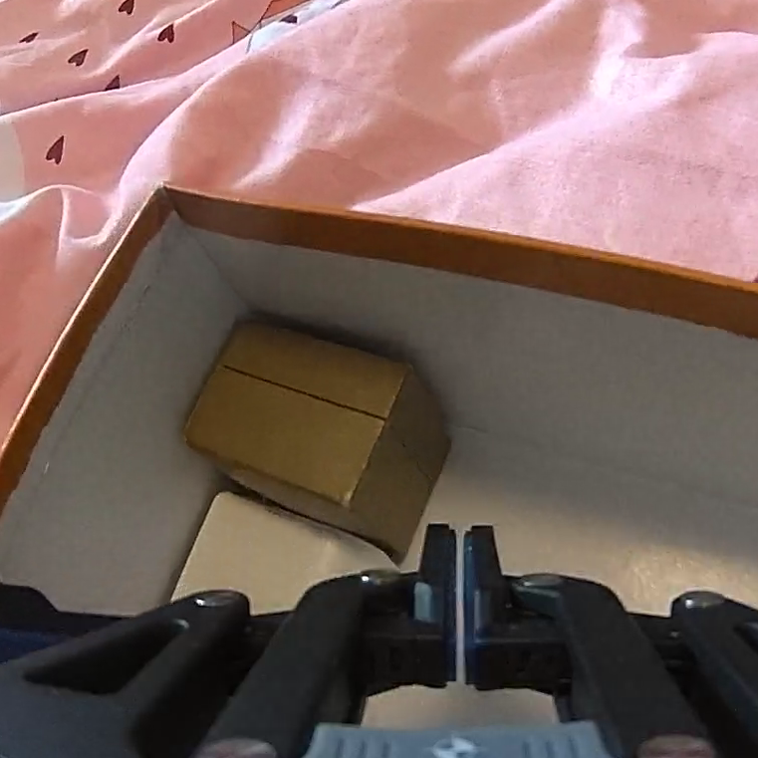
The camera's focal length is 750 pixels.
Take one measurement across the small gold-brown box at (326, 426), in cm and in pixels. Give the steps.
Real span ~ 7.8 cm
Edges: (211, 372), (436, 478)
Span in the image = sqrt((436 - 211)**2 + (478 - 372)**2) = 249 px
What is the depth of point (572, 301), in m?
0.155
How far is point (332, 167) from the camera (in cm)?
29.4
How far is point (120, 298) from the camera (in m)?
0.175
